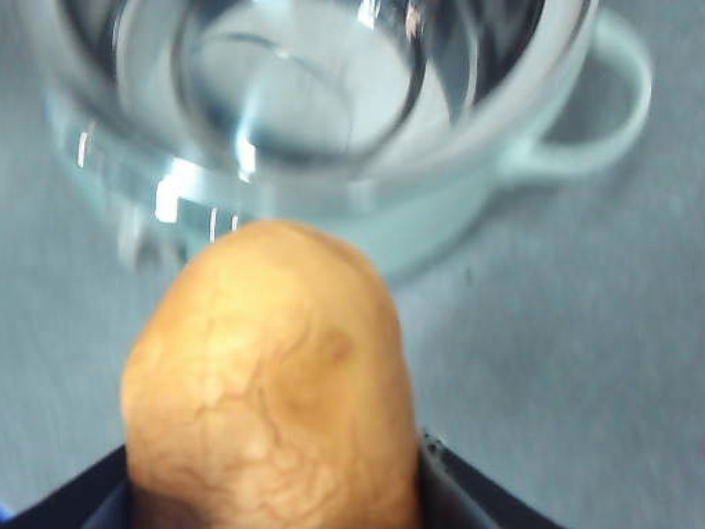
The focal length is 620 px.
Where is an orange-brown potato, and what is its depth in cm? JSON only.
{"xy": [268, 408], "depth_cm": 9.3}
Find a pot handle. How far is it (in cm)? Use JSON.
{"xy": [535, 162], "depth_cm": 24.7}
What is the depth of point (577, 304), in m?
0.36
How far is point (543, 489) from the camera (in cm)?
33.8
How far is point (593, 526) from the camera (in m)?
0.33
